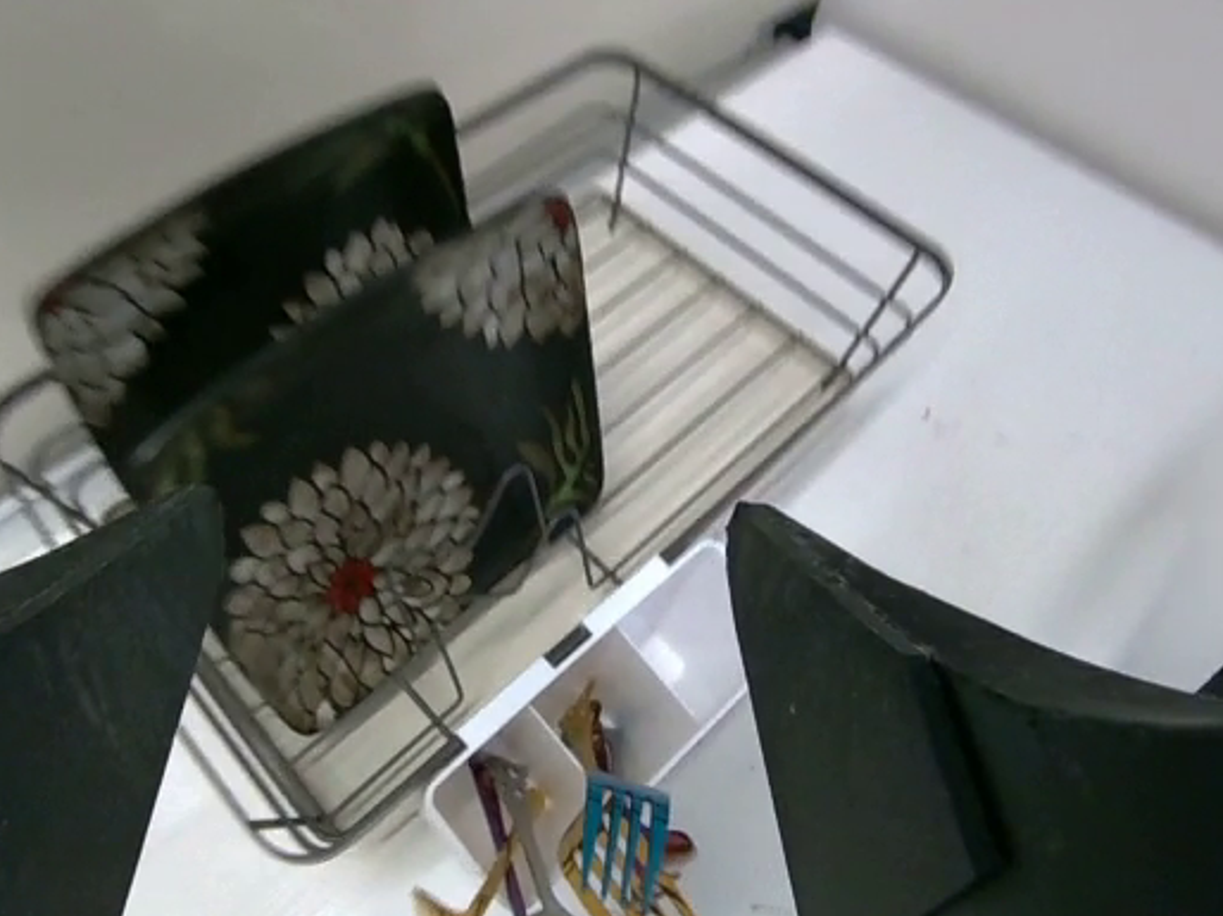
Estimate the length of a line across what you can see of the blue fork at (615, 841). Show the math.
Actual size ≈ 2.3 cm
Edges: (581, 838), (663, 846)
Apparent size = sqrt((663 - 581)^2 + (846 - 838)^2) = 82 px
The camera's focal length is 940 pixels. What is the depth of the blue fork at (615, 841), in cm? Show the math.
Distance = focal length * actual size / apparent size = 940 * 2.3 / 82 = 26.4 cm
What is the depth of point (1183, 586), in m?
0.52
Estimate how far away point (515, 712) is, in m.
0.33
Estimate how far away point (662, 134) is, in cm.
72.3
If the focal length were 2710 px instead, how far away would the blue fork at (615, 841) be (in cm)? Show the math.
Distance = focal length * actual size / apparent size = 2710 * 2.3 / 82 = 76.0 cm
